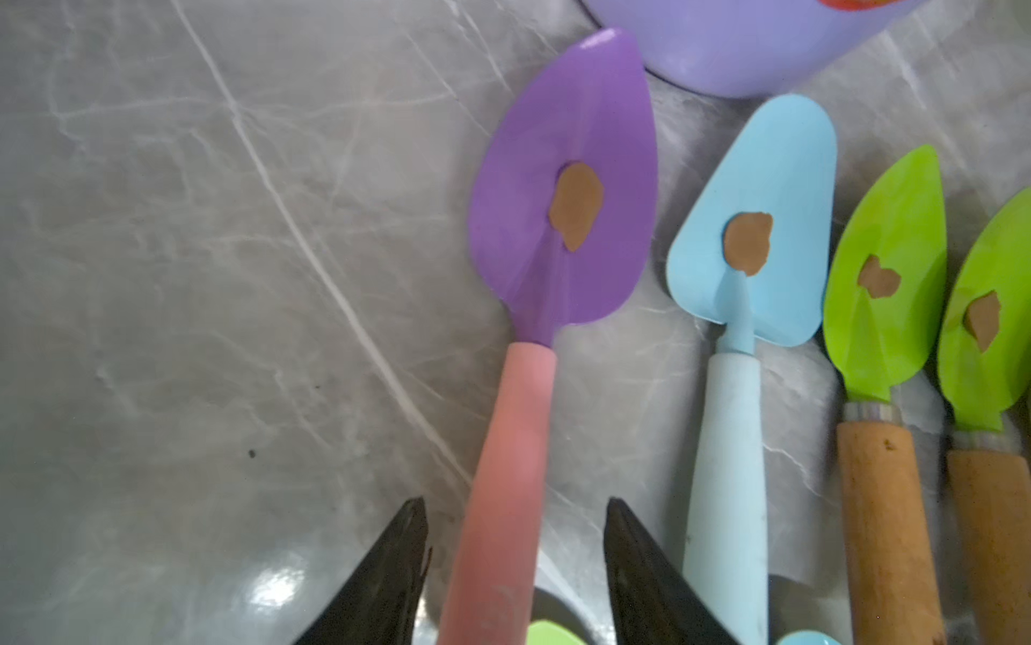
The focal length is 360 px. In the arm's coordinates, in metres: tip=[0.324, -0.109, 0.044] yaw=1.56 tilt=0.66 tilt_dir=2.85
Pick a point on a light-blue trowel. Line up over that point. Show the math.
Light-blue trowel: pixel (753, 224)
Spot straight below the gripper: (513, 523)
Gap right in the image ≈ 0.108 m
Gap up in the image ≈ 0.095 m
Image right, in the arm's axes = (cos(yaw), sin(yaw)) = (cos(1.56), sin(1.56)) = (0.011, 1.000)
Image up, in the arm's axes = (-sin(yaw), cos(yaw)) = (-1.000, 0.011)
Move = gap right × image right + gap up × image up = 0.108 × (0.011, 1.000) + 0.095 × (-1.000, 0.011) = (-0.094, 0.109) m
Target = tip + move = (0.324, -0.109) + (-0.094, 0.109) = (0.230, 0.000) m
Distance to move = √((-0.094)² + 0.109²) = 0.144 m
Lined up to begin with (within 0.02 m)? 0.144 ≥ 0.02, so no
